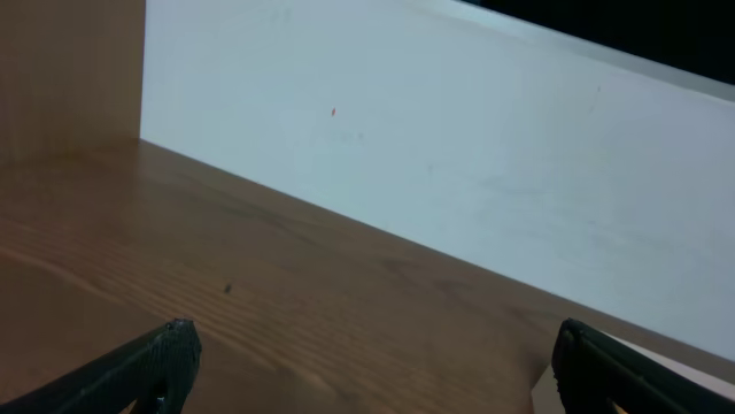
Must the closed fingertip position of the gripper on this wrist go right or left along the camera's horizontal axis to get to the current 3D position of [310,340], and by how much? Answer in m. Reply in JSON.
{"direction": "left", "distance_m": 0.061}

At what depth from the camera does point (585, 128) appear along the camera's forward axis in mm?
535

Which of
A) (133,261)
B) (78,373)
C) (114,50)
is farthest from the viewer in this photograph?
(114,50)

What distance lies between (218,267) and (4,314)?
0.185 m

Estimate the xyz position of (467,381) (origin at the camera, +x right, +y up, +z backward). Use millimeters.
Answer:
(105, -186, -399)

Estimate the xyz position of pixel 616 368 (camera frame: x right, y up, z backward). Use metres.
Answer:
(0.049, -0.032, -0.073)

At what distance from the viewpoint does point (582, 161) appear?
0.551 m

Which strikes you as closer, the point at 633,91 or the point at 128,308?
the point at 128,308

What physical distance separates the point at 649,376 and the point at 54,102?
71.7 centimetres

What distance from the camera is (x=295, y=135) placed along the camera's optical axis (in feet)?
2.074

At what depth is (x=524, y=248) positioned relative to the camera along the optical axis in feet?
2.032

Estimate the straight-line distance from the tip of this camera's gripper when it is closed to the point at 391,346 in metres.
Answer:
0.338

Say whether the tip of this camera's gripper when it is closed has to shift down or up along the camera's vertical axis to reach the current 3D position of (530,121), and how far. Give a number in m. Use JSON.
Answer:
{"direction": "up", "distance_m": 0.161}

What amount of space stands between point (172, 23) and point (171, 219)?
0.341 meters

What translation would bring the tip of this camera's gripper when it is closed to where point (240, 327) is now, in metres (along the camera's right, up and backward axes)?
(-0.129, -0.086, -0.277)

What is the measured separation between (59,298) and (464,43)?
1.836 ft

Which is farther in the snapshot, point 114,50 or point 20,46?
point 114,50

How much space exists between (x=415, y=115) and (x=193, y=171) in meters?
0.392

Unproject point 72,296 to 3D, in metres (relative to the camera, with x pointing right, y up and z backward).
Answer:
(-0.278, -0.082, -0.344)

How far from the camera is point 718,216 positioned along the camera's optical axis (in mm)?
542

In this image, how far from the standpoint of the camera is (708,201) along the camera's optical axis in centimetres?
53.8

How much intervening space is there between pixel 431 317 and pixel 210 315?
0.864ft

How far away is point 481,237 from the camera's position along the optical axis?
0.628 meters

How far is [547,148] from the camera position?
55.5 centimetres

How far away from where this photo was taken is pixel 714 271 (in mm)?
572

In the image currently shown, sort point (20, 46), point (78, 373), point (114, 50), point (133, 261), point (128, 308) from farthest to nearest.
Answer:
1. point (114, 50)
2. point (20, 46)
3. point (133, 261)
4. point (128, 308)
5. point (78, 373)

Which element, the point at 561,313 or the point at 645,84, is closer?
the point at 645,84
